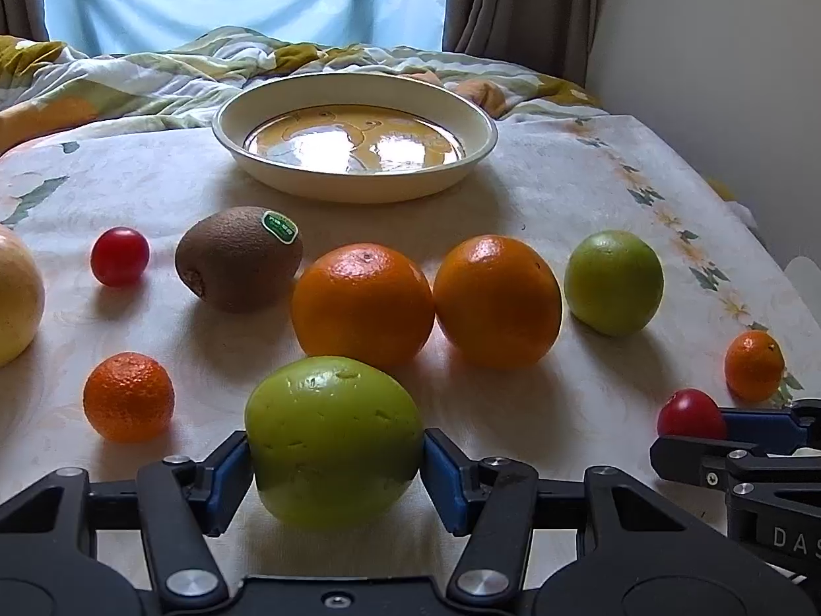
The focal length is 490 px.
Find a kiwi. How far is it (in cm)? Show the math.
Position in the image: (239, 257)
Opposite edges: (175, 260), (301, 260)
Size in the image = 301 - 175 = 126 px
Physical size: about 5.7 cm
Depth = focal length * physical size / size in the image = 490 * 5.7 / 126 = 22.2 cm
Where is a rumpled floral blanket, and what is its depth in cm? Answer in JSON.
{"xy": [28, 92], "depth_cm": 77.6}
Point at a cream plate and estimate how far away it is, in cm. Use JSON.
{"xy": [356, 132], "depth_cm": 35.4}
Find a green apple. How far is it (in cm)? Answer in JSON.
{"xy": [333, 439], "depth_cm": 12.0}
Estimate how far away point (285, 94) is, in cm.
37.1
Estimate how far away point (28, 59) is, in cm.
79.5
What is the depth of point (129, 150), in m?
0.352
